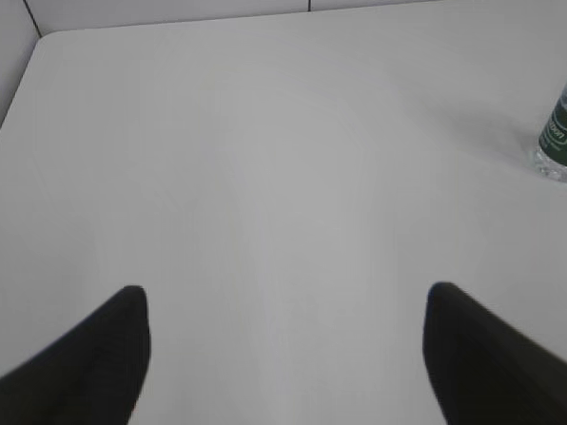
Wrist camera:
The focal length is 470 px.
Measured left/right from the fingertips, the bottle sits 0.254m to the right.
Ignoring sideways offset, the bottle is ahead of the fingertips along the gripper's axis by 0.316m.
